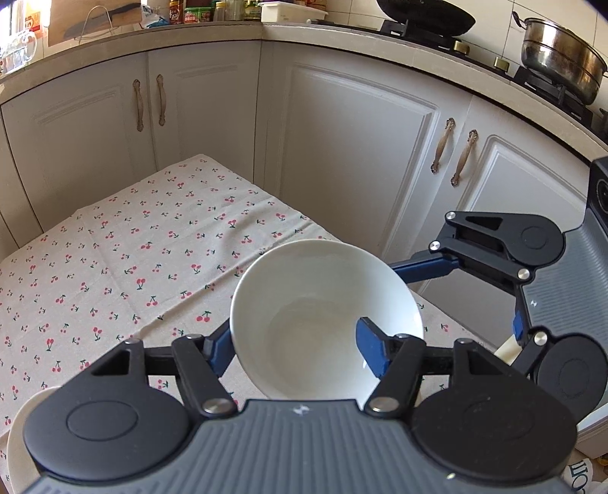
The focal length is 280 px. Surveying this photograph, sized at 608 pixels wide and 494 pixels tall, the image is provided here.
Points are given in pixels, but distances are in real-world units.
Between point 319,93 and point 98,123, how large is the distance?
0.588 meters

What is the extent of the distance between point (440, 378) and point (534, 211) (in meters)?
0.469

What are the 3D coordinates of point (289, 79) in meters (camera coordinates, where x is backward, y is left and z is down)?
(-0.730, 0.035, -0.528)

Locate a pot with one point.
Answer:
(559, 53)

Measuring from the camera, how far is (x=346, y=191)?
82.2 centimetres

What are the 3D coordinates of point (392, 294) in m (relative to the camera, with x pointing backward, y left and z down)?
(-0.169, -0.057, 0.024)

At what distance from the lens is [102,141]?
20.95 inches

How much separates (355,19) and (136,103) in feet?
3.160

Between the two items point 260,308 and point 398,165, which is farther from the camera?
point 398,165

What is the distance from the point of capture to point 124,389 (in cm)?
5.7

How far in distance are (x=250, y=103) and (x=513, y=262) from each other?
92.0cm

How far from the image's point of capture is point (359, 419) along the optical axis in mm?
51

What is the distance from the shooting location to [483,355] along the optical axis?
78 millimetres

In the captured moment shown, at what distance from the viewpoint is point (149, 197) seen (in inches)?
16.84

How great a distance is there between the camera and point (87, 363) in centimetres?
22.7

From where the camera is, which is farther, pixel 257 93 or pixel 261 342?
pixel 257 93

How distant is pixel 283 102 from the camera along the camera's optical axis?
31.15 inches

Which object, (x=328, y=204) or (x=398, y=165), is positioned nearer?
(x=398, y=165)
